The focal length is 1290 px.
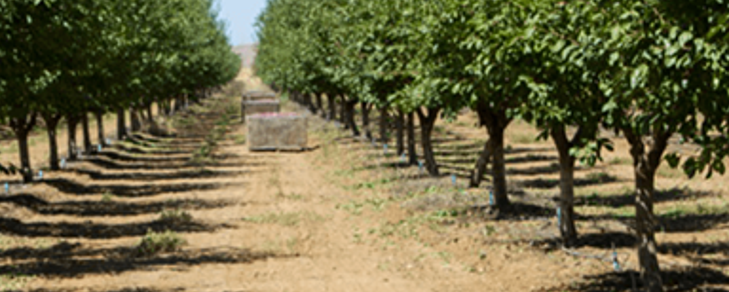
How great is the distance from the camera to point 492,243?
23.4 metres

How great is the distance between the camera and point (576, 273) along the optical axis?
64.9ft

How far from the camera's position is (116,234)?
27.9 metres

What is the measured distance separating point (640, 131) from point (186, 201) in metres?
23.4

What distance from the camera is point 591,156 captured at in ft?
49.2

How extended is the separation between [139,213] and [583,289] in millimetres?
16280

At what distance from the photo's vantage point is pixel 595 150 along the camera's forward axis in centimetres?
1516

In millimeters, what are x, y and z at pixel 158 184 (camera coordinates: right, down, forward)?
(-6523, 1230, 40688)

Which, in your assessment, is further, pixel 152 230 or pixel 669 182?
pixel 669 182

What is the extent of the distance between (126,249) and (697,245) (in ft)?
35.8

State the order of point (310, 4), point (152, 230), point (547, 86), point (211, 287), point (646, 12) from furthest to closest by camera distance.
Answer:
point (310, 4) → point (152, 230) → point (211, 287) → point (547, 86) → point (646, 12)

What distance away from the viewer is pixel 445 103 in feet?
77.3

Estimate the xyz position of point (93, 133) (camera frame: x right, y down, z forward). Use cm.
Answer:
(-1652, -76, 7831)

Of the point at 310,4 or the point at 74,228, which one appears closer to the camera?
the point at 74,228

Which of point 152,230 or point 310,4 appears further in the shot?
point 310,4

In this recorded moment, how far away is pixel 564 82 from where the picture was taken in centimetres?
1616

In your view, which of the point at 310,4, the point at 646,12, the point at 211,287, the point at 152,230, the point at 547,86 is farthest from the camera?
the point at 310,4

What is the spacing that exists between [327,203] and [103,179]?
11680 millimetres

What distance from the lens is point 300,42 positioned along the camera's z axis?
55.1 metres

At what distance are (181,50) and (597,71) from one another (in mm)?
46929

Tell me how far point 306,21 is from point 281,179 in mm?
11084

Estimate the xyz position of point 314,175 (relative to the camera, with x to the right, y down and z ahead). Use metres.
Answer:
(-1.69, 0.98, 43.25)

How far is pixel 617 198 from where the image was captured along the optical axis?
3241cm
